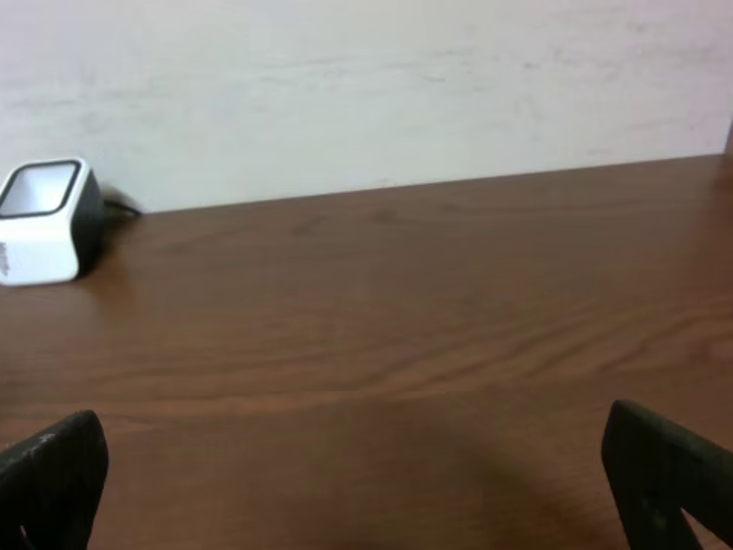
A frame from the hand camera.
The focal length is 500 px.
How far is it from the surface at column 689, row 445 over to the surface at column 306, row 375 (cm)? No need to be exact. Don't use digits.
Twenty-nine centimetres.
So how far away from us is the surface at column 689, row 445 in this picture (cm)? No need to be exact. Don't use digits.
Eight centimetres.
is the surface at column 322, row 503 behind the surface at column 591, row 67 depth-wise
Return a boolean.
False
the surface at column 391, row 271 further from lens than the surface at column 336, row 471
Return a boolean.
True
Tell me the distance from the viewpoint to the surface at column 306, row 375. I need it in cm. No need to be exact. Don't use digits.
Thirty-four centimetres.
How far is the surface at column 385, row 401 from where the picture was taken (cm)? No need to be exact. Don't use digits.
Thirty-two centimetres.
What is the Euclidean distance between the surface at column 336, row 471 and the surface at column 591, row 67 (cm)? No need to be exact. Don't use digits.
Fifty-three centimetres.
